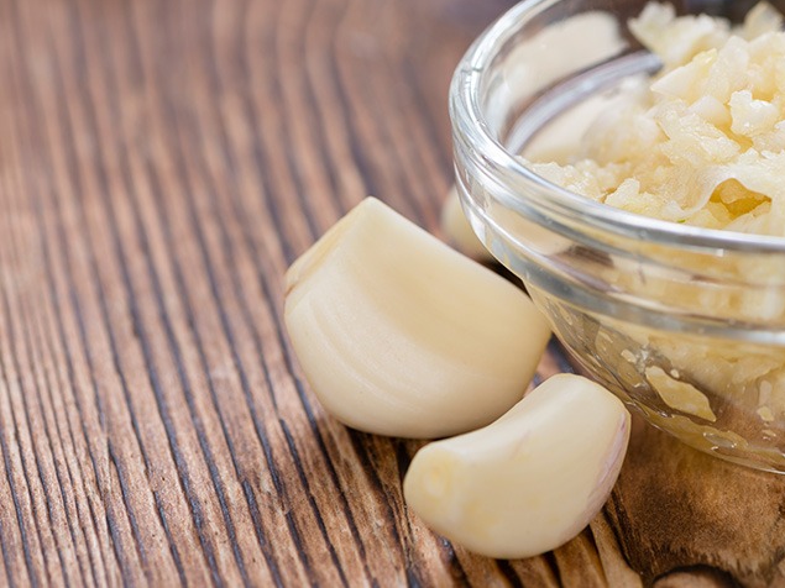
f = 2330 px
Q: distance between the spot at x=118, y=215 and the garlic clove at pixel x=407, y=330 in metres? No need to be exact. -> Best guess: 0.08 metres.
Which is closer to the camera if you compare the garlic clove at pixel x=407, y=330 and the spot at x=10, y=222? -> The garlic clove at pixel x=407, y=330 is nearer the lens.
Which lies at the greater depth: the spot at x=118, y=215 or the spot at x=764, y=394? -> I'd go with the spot at x=118, y=215.
please estimate depth for the spot at x=490, y=377
[metres] No need to be exact. -> The camera is 0.25 metres from the spot at x=490, y=377.
For the log: distance between the spot at x=490, y=377 and the spot at x=10, y=222 in metres? No need to be exact. -> ~0.09 metres
